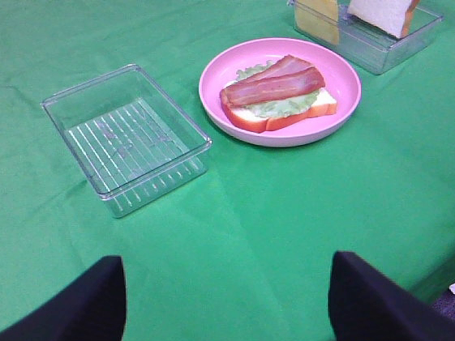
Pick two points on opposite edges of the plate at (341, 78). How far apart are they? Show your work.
Real size: about 20.7 cm
Edge pixels: (199, 92), (360, 92)
Apparent size = 360 - 199 = 161 px
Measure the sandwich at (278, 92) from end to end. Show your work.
Real size: about 13.8 cm
Edge pixels: (222, 109), (323, 80)
Apparent size = sqrt((323 - 222)^2 + (109 - 80)^2) = 105 px
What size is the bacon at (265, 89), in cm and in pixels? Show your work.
Real size: about 13.6 cm
Edge pixels: (222, 99), (322, 76)
Apparent size = sqrt((322 - 222)^2 + (99 - 76)^2) = 103 px
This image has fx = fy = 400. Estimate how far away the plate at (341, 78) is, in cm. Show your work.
Distance from the camera = focal length * real size / apparent size = 400 * 20.7 / 161 = 51.4 cm
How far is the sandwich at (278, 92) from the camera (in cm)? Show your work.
Distance from the camera = focal length * real size / apparent size = 400 * 13.8 / 105 = 52.6 cm
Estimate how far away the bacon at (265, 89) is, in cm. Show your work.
Distance from the camera = focal length * real size / apparent size = 400 * 13.6 / 103 = 52.8 cm
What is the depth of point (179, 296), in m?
0.374
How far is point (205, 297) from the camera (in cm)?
37.3
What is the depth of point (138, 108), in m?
0.552
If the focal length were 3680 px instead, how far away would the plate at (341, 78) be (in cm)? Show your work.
Distance from the camera = focal length * real size / apparent size = 3680 * 20.7 / 161 = 473.1 cm
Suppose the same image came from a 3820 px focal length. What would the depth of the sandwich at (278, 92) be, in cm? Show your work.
Distance from the camera = focal length * real size / apparent size = 3820 * 13.8 / 105 = 502.1 cm
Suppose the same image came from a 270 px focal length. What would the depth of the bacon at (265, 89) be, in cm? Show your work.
Distance from the camera = focal length * real size / apparent size = 270 * 13.6 / 103 = 35.7 cm
